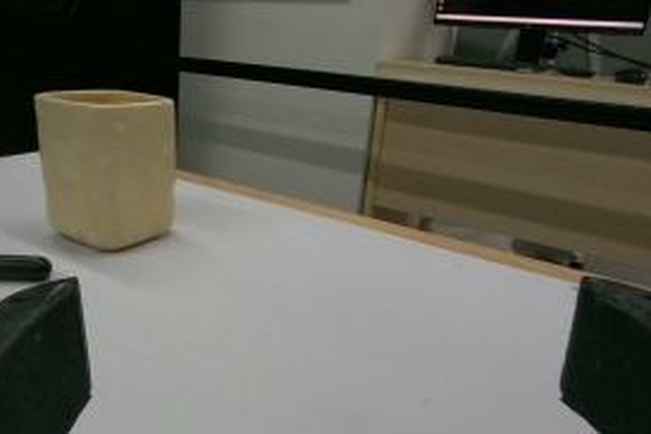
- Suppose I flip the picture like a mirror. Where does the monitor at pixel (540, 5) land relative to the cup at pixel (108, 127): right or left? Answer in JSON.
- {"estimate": "left"}
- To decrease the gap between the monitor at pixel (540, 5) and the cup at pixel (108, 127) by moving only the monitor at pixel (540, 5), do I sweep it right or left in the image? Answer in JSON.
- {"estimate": "left"}
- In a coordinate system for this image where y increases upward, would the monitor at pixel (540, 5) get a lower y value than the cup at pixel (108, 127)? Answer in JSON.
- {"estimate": "no"}
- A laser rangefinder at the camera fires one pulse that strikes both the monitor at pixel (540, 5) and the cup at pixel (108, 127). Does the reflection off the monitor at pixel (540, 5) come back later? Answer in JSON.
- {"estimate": "yes"}
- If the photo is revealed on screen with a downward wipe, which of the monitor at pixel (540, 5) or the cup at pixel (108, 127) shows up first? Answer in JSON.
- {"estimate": "the monitor"}
